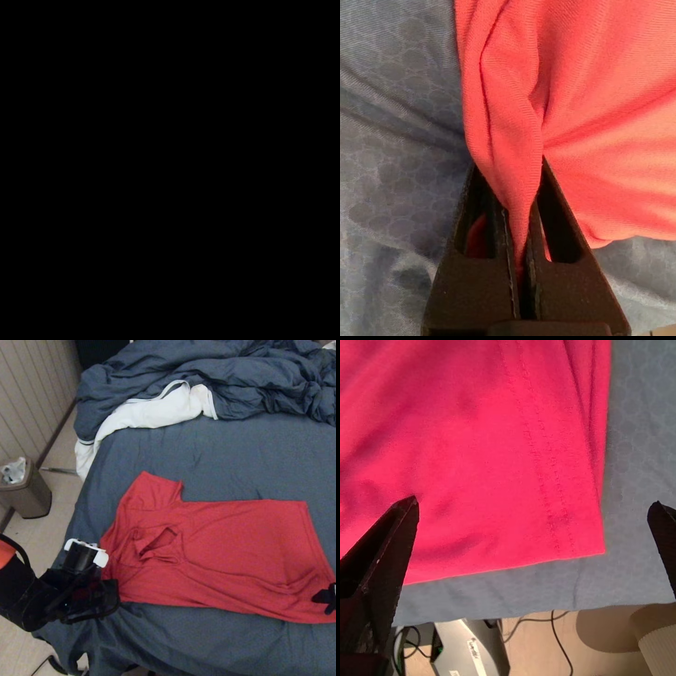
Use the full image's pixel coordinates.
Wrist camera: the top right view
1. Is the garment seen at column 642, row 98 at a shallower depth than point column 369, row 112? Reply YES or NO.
NO
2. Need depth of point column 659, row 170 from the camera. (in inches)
5.1 in
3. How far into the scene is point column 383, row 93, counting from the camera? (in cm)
9.5 cm
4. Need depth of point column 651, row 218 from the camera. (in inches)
5.5 in
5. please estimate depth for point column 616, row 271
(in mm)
152 mm
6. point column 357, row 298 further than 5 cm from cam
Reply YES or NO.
YES
